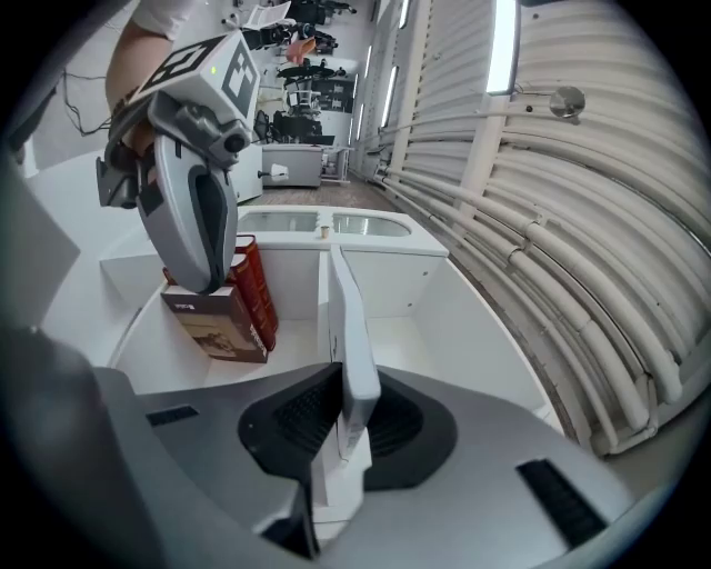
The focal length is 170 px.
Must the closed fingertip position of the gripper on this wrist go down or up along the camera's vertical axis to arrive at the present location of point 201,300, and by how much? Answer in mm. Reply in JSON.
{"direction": "up", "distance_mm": 22}

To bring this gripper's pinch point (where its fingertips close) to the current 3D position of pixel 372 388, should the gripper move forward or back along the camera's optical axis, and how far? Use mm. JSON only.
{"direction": "back", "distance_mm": 26}

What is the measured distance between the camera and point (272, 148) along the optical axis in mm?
1776

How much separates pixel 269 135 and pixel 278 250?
12.430ft

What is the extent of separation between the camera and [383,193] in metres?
2.72

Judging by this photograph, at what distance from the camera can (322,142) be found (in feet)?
9.84

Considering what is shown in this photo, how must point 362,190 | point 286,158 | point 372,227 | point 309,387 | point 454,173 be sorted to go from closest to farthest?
point 309,387 → point 372,227 → point 454,173 → point 286,158 → point 362,190

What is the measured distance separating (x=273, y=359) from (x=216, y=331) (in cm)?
16.7

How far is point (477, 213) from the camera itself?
49.03 inches

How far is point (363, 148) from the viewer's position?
4.01 metres

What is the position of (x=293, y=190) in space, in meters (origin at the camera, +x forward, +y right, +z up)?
(2.197, -0.902, 1.340)

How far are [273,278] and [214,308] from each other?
0.16m

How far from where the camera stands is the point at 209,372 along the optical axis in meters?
0.32

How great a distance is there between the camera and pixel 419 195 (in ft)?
5.07

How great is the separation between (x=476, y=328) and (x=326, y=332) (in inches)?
12.18

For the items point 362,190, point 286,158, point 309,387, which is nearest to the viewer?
point 309,387

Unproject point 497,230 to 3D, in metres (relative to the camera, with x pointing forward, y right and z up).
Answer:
(1.070, 1.121, 0.410)

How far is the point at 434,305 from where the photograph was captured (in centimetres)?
44.7

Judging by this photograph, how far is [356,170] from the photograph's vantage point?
4.51 m

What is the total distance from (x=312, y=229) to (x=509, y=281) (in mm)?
993

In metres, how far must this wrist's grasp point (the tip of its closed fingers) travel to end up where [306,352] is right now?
0.36

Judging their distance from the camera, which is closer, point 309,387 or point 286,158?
point 309,387

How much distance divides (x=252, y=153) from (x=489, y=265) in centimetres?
246.8

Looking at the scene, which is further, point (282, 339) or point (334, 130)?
point (334, 130)

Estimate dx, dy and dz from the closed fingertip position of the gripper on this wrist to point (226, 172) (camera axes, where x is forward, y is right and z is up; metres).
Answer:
(0.015, -0.119, 0.159)

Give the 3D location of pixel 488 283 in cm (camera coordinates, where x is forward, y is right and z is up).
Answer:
(89.4, 83.0, -1.0)

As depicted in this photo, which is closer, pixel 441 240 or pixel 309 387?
pixel 309 387
